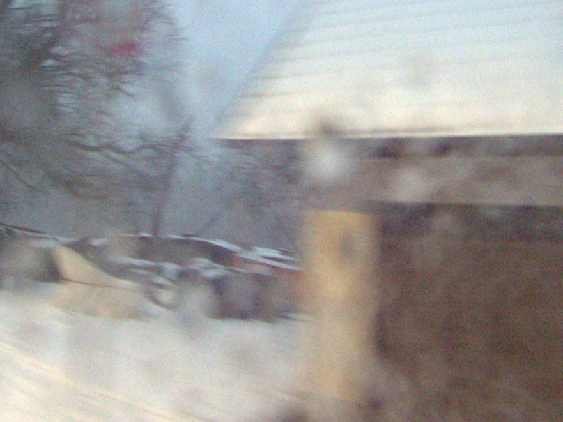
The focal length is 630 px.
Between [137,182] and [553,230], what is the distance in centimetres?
782

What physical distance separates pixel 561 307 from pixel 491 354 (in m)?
0.71

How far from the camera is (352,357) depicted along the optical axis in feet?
19.3

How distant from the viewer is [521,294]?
561 centimetres

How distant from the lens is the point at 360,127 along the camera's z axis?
5.42 m

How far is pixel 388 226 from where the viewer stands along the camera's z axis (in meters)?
6.06

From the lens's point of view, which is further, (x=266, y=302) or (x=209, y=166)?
(x=209, y=166)

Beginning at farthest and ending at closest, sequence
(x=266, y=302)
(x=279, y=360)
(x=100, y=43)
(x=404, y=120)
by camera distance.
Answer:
1. (x=266, y=302)
2. (x=279, y=360)
3. (x=404, y=120)
4. (x=100, y=43)

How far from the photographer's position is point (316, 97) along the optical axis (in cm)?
587

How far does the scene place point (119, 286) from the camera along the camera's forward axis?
10188mm

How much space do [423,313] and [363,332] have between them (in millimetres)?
587

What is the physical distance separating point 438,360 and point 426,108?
2.23m

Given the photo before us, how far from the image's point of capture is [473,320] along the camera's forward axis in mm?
5724

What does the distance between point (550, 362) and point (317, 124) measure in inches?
111

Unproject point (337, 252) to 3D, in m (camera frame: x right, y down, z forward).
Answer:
(0.54, 0.39, 6.06)

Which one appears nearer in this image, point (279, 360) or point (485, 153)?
point (485, 153)

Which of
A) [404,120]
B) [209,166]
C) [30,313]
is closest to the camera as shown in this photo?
[404,120]

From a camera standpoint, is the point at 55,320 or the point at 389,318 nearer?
the point at 389,318

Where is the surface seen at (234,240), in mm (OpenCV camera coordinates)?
(-1375, 844, 18589)

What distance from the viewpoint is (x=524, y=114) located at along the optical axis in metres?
4.87

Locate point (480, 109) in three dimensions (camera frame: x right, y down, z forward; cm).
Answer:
(158, -77, 510)

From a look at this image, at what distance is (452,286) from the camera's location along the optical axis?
230 inches

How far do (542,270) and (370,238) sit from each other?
154 centimetres
